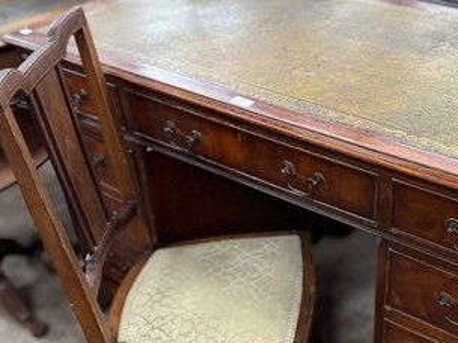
the chair seat cushion distance to camera (m) = 1.8
the inlaid mahogany chair camera depth (m) = 1.8
